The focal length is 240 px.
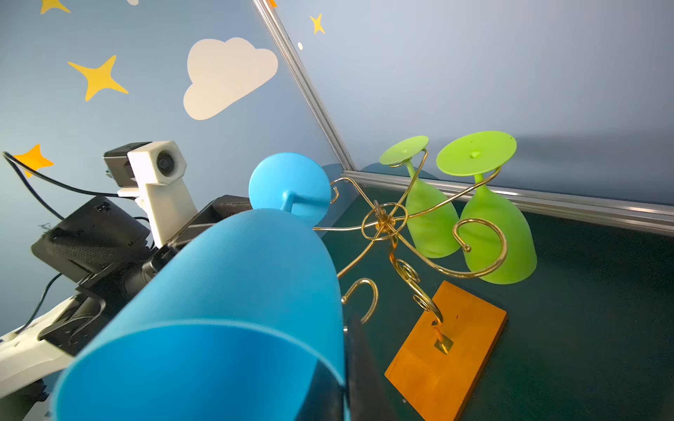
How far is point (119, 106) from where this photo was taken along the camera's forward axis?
1.828ft

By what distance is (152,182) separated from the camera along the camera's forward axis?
0.641 ft

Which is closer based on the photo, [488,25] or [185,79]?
[488,25]

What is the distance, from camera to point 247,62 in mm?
704

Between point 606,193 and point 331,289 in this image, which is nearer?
point 331,289

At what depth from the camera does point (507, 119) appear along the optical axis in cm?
45.6

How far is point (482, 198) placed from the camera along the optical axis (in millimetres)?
286

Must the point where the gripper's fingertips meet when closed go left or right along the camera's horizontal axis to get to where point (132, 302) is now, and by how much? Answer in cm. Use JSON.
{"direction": "left", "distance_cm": 5.2}

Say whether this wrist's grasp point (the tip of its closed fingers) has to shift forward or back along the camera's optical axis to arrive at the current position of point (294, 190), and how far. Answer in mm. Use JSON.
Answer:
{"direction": "forward", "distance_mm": 84}

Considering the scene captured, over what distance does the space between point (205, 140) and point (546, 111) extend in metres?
0.779

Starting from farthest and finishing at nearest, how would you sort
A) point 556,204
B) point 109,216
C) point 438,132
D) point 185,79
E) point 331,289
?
point 185,79 → point 438,132 → point 556,204 → point 109,216 → point 331,289

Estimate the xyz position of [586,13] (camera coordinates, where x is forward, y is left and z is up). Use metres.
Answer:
(0.306, -0.322, 0.217)

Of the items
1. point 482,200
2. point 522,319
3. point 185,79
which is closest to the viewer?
point 482,200

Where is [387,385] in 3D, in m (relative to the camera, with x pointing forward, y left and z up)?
(0.435, -0.088, -0.333)

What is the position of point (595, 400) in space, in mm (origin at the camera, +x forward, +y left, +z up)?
(311, -335, -256)

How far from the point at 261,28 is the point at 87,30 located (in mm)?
398

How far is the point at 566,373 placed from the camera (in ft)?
1.111

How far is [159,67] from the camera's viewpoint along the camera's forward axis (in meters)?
0.590

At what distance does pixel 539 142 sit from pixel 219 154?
2.527 ft

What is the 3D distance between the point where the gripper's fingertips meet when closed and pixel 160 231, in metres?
0.194

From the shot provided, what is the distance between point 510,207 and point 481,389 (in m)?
0.290

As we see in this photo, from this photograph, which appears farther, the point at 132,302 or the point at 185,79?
the point at 185,79

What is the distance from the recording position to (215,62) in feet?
2.160

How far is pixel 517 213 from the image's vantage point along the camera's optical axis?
0.272 metres

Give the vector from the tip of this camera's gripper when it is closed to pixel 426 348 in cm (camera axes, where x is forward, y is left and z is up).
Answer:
(33.7, -16.1, -21.6)

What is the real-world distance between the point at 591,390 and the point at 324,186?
454mm

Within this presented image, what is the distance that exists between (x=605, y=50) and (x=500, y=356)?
44.6cm
